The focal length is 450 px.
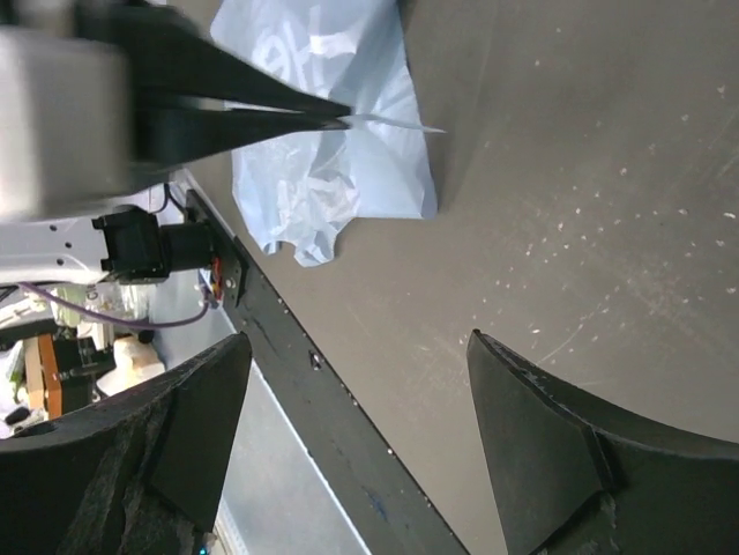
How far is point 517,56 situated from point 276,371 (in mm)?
404

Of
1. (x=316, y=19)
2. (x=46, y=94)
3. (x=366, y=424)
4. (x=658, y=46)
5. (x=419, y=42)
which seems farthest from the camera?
(x=366, y=424)

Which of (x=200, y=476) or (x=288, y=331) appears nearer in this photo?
(x=200, y=476)

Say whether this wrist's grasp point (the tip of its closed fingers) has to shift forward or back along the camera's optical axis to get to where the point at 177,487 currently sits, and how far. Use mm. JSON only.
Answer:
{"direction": "back", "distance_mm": 58}

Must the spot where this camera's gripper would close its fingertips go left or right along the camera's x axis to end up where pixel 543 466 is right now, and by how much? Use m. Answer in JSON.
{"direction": "right", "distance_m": 0.038}

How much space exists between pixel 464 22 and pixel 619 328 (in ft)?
0.615

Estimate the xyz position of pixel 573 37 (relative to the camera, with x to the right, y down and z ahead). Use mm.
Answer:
(97, -115, 212)

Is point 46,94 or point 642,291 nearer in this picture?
point 46,94

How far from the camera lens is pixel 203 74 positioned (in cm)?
16.2

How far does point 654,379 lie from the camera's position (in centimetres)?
20.8

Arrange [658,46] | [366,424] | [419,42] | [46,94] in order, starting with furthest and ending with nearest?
[366,424] → [419,42] → [658,46] → [46,94]

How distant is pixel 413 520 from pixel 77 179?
13.92 inches

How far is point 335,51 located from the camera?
0.313 meters

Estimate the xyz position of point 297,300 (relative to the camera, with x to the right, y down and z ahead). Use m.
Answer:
(-0.074, 0.019, 0.464)

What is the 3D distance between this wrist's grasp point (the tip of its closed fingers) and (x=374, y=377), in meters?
0.240

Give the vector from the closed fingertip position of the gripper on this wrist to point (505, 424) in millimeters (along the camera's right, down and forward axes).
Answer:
(37, 15, -38)

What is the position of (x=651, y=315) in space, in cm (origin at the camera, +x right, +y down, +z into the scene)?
(12.9, 1.5, 20.5)

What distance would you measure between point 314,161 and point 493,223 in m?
0.172

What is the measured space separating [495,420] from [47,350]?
8.193 feet

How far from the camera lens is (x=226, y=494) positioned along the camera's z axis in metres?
0.744

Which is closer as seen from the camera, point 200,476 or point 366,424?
point 200,476

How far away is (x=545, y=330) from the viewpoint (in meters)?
0.248

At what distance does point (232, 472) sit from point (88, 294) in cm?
49.3

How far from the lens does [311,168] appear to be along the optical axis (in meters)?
0.375

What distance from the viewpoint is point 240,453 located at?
2.161ft

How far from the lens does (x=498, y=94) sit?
248 millimetres

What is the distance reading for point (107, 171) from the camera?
11.5cm
